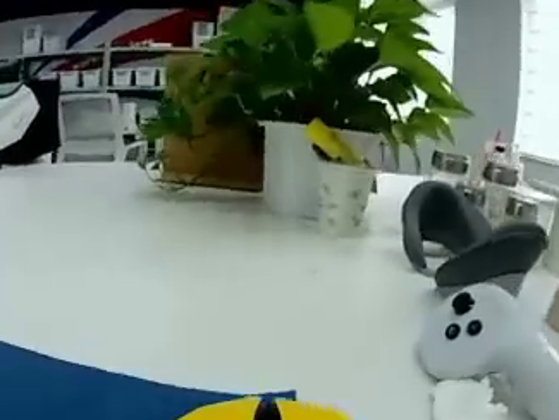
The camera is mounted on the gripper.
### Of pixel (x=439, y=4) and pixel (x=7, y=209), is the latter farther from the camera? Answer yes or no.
No

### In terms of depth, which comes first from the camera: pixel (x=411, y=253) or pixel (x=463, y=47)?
Pixel (x=411, y=253)

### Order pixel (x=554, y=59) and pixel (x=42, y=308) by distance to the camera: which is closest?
Pixel (x=42, y=308)

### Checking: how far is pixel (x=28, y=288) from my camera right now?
234 mm

